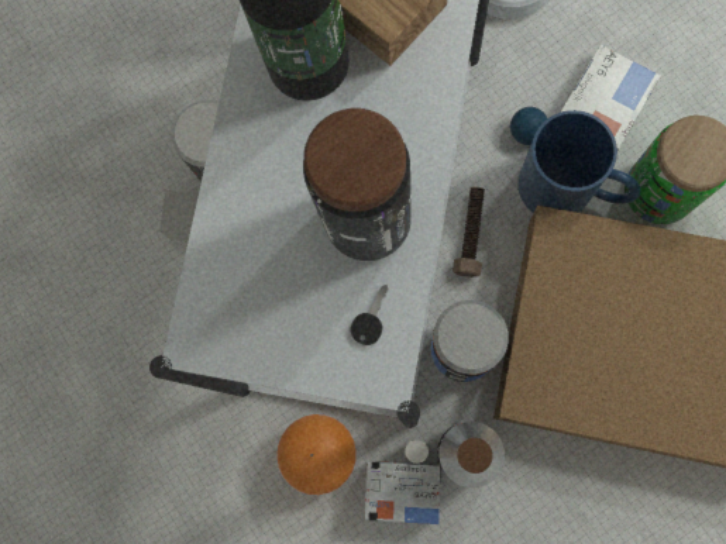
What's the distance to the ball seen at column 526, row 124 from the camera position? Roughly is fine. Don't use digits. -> Ninety-one centimetres.
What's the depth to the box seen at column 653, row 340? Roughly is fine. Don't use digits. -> Eighty-four centimetres.
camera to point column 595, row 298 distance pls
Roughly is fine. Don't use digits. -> Eighty-five centimetres.
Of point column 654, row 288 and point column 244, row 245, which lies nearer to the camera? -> Point column 244, row 245.
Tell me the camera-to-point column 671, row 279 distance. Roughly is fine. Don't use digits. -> Eighty-five centimetres.
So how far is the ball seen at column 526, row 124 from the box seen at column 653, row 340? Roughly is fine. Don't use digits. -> Twenty-five centimetres.
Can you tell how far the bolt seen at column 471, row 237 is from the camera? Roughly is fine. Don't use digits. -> Ninety-two centimetres.
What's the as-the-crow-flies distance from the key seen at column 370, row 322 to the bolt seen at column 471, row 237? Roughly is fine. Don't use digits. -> Thirty-three centimetres.
